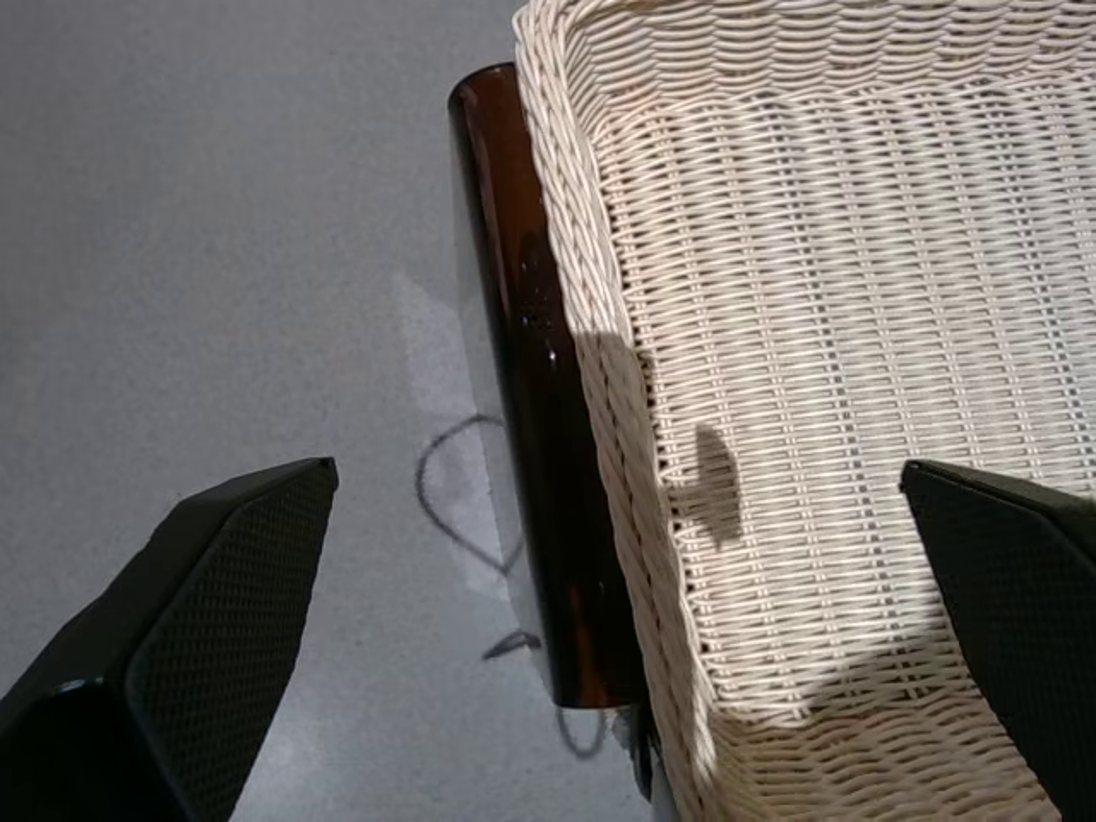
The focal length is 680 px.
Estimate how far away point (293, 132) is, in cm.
66.9
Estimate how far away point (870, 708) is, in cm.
26.7
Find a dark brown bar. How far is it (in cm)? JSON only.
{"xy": [540, 428], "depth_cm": 28.0}
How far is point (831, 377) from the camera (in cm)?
28.2
